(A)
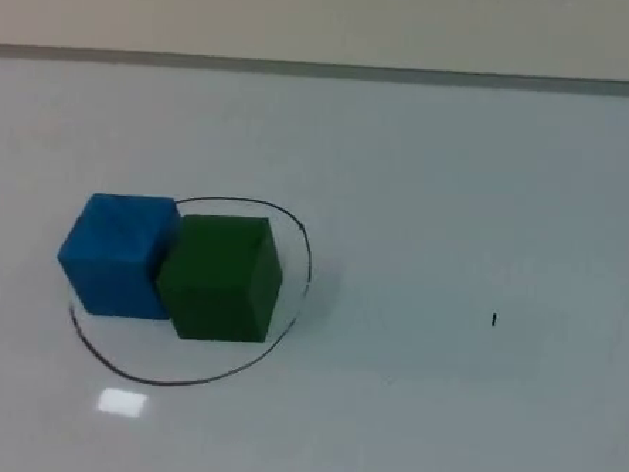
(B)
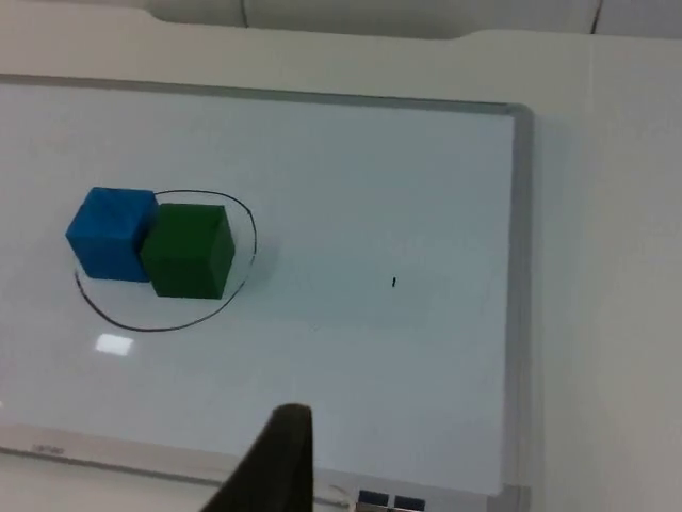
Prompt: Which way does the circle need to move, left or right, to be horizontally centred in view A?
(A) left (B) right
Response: (B) right

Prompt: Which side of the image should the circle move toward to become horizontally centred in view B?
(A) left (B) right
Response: (B) right

